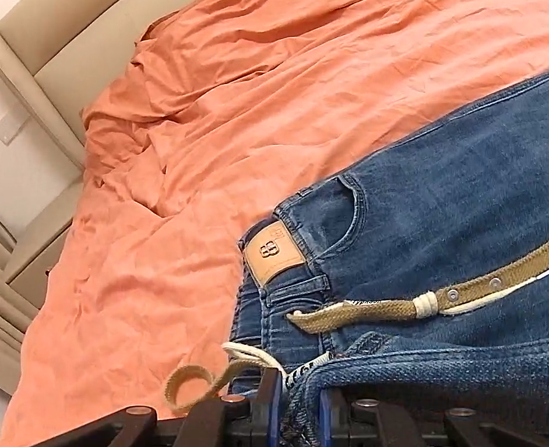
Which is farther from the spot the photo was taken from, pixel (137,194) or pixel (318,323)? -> pixel (137,194)
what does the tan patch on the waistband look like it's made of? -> it looks like leather or a leather-like material.
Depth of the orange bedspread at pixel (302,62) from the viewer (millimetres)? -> 771 mm
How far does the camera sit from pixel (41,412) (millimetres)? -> 455 mm
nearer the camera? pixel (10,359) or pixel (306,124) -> pixel (306,124)
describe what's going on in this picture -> a black gripper is at a pair of blue jeans with tan and white drawstrings, lying on a bed with rumpled orange bedding.
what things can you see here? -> jeans, drawstrings, orange bedding, headboard, nightstand, black gripper
